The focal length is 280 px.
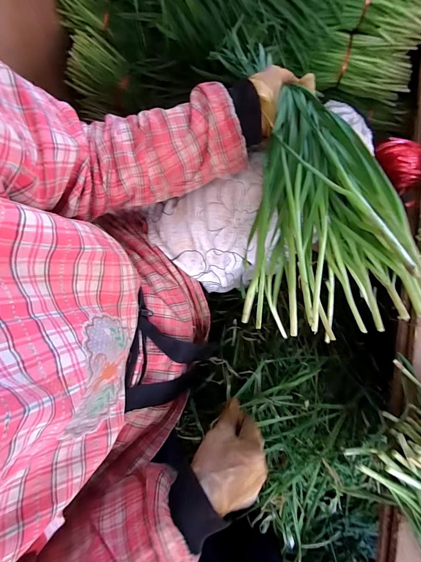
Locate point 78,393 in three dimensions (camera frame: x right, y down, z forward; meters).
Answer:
(-0.092, 0.078, 0.196)

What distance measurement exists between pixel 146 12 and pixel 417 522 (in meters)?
0.81

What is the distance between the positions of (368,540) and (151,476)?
0.58 metres

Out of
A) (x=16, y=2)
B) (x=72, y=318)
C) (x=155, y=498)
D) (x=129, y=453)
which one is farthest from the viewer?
(x=16, y=2)

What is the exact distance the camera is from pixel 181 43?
47.7 cm

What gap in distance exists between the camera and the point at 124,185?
0.30 metres

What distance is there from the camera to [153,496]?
0.878ft

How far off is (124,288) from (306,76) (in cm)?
33.1

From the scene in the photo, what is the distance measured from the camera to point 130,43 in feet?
1.64

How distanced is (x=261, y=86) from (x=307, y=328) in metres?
0.45

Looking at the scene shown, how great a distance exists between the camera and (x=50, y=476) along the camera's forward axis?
222 millimetres

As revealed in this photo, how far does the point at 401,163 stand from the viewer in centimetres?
41.3

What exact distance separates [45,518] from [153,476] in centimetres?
10.5

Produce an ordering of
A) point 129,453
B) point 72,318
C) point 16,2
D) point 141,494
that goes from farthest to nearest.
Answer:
point 16,2 > point 129,453 > point 141,494 > point 72,318

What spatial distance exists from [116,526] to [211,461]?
106 millimetres

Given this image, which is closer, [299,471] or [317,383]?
[299,471]

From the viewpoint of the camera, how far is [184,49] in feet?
1.58

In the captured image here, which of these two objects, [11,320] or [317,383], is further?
[317,383]

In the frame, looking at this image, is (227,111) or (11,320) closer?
(11,320)

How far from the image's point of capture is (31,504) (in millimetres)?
204

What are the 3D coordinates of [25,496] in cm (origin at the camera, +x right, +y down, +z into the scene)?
(-13.3, 15.4, 20.4)

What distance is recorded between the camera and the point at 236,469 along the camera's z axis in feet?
0.93

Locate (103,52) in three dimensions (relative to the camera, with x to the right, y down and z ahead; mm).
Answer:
(-198, -422, 504)
